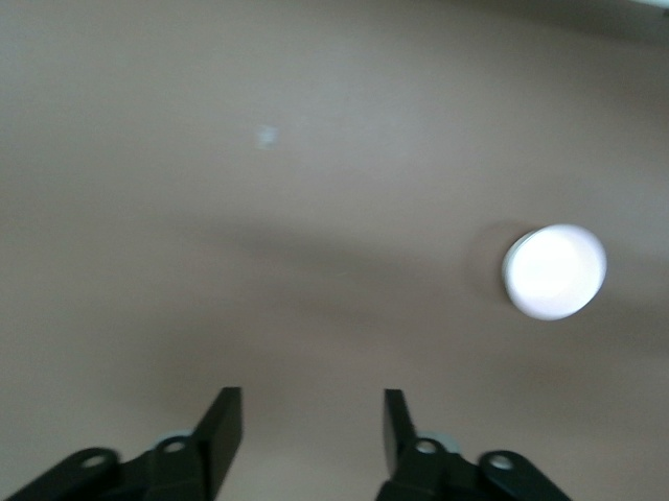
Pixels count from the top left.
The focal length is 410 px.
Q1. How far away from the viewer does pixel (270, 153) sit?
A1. Its depth is about 0.54 meters.

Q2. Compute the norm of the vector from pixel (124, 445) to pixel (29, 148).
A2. Best guess: 0.47 meters.

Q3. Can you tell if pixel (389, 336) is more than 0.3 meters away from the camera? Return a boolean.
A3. True

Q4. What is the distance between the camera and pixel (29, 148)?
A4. 0.54 meters or so.

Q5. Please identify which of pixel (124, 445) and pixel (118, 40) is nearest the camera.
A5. Going with pixel (118, 40).

